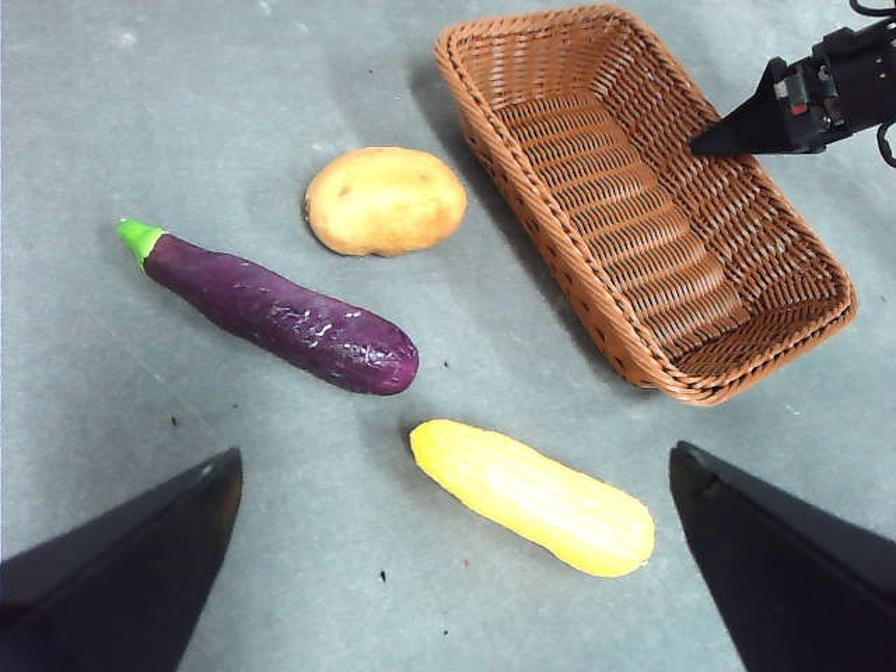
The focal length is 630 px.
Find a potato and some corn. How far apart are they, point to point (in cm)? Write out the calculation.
Potato: pixel (384, 200), depth ≈ 35.6 cm
Corn: pixel (531, 497), depth ≈ 30.7 cm
Gap across the image ≈ 17.2 cm
Depth gap = 35.6 − 30.7 = 4.9 cm
Straight-line distance = √(gap across the image² + depth gap²) = √(17.2² + 4.9²) = 17.9 cm
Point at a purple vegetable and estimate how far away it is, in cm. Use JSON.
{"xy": [280, 312], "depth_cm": 31.5}
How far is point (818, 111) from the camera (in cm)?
38.6
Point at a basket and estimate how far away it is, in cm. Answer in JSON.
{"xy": [517, 182], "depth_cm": 38.3}
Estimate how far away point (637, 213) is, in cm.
48.2
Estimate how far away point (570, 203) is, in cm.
46.3
